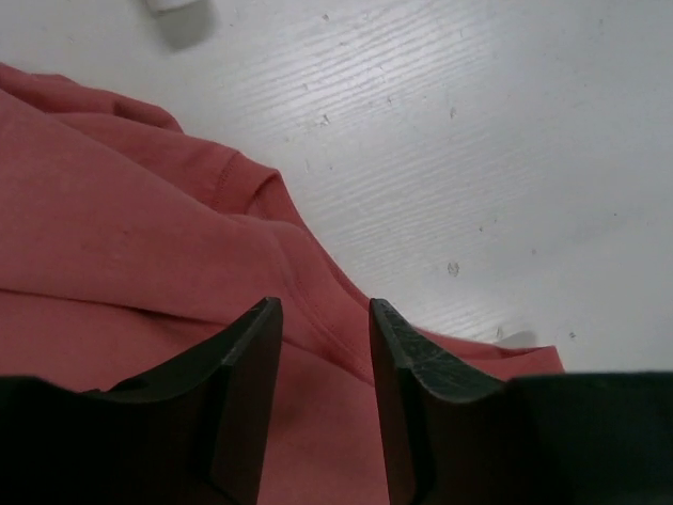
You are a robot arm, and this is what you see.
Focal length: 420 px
Operator: The spot at pixel <379, 375> nearer to the lens than the spot at pixel <5, 188>?
Robot: yes
Operator: closer to camera: the spot at pixel <294, 417> or the spot at pixel <218, 74>?
Robot: the spot at pixel <294, 417>
Operator: please estimate depth for the spot at pixel <20, 292>
Robot: about 15.9 cm
Operator: how far is the spot at pixel <268, 344> from the spot at pixel <5, 188> in real life
Robot: about 11.5 cm
Operator: Quick one: depth of the spot at pixel <251, 141>?
Robot: about 21.6 cm
Operator: The spot at pixel <268, 344> — depth?
Robot: about 12.3 cm
Operator: Distance between the spot at pixel <379, 375> and the spot at pixel <20, 292> please
Robot: about 14.2 cm
Operator: What is the true 3D distance from the spot at pixel <251, 141> to the spot at pixel <218, 74>?
Robot: about 3.7 cm
